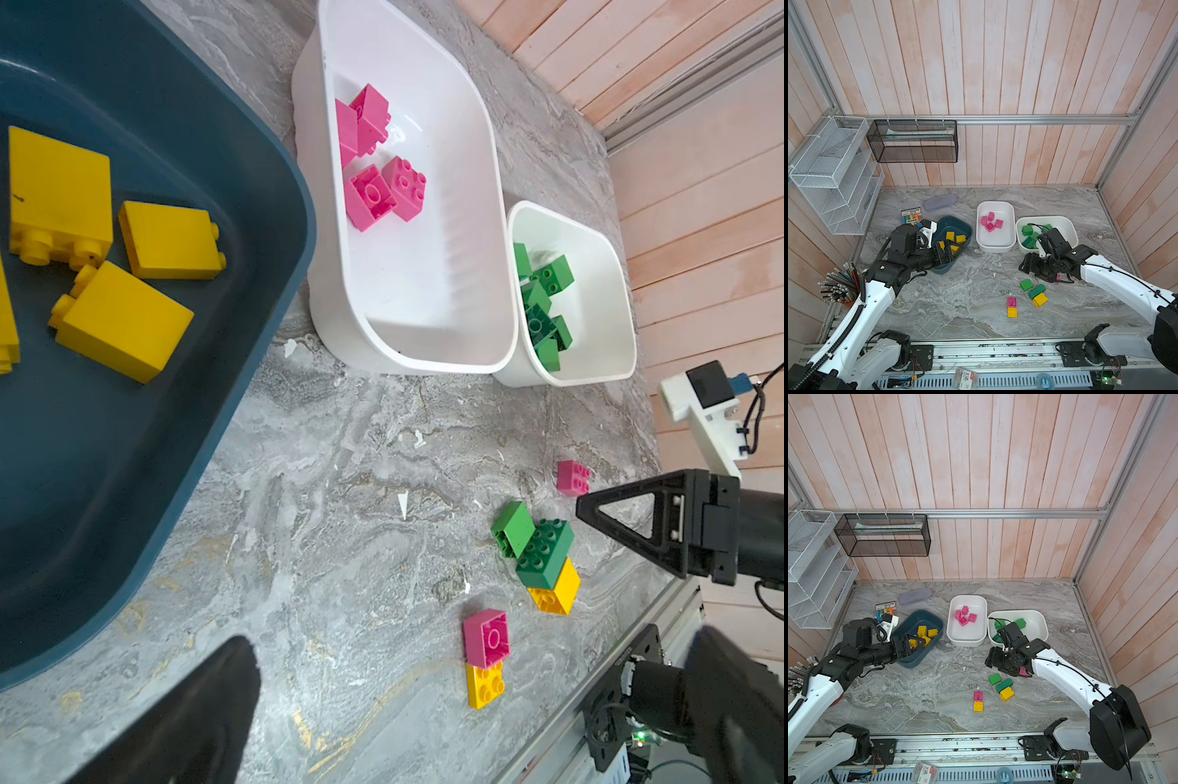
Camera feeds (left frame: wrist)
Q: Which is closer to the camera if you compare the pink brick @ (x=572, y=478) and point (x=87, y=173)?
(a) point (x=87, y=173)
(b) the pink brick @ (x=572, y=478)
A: (a) point (x=87, y=173)
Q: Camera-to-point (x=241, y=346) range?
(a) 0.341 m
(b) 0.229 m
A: (b) 0.229 m
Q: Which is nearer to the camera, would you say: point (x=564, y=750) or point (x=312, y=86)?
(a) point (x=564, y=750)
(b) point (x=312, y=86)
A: (b) point (x=312, y=86)
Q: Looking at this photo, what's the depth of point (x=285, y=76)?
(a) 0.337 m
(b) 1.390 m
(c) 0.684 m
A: (a) 0.337 m
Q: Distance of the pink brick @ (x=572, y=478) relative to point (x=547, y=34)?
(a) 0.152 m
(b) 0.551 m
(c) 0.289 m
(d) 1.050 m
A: (b) 0.551 m
